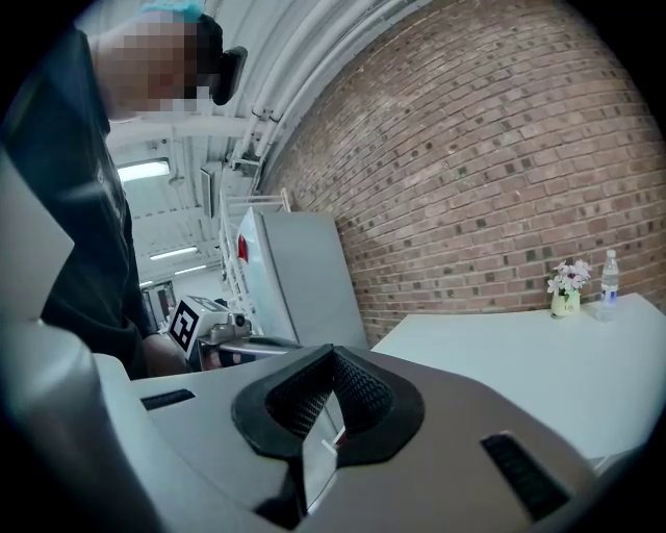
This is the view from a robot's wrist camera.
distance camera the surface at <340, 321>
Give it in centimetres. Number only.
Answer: 95.6
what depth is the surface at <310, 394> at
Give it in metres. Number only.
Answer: 0.077
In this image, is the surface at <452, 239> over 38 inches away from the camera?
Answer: No
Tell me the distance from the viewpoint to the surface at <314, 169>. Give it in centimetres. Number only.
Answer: 116.3
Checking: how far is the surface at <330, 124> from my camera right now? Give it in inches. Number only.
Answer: 36.8
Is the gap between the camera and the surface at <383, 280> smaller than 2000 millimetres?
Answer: Yes
